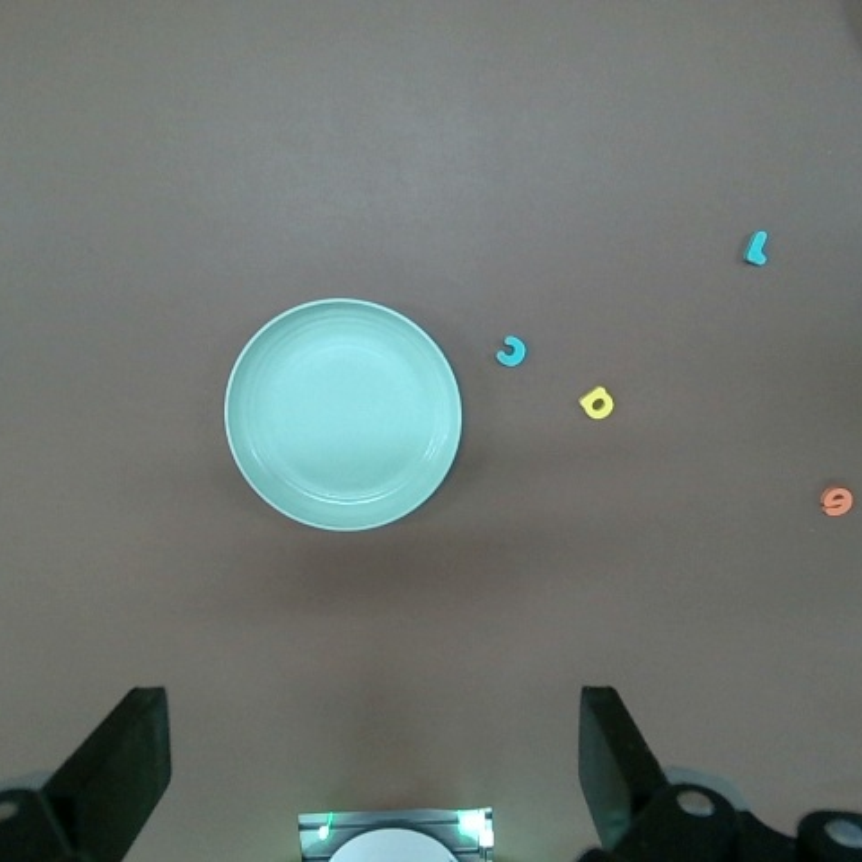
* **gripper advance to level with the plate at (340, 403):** 0.440m
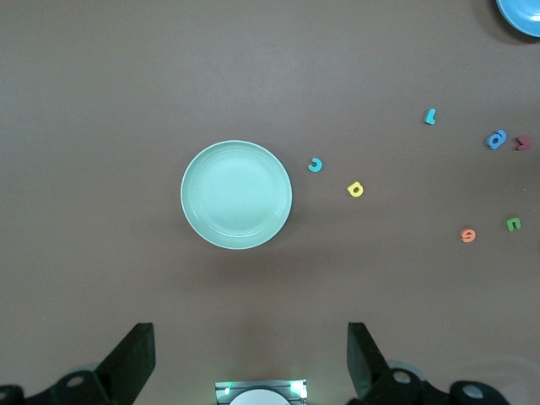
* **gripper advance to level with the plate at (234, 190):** 0.441m
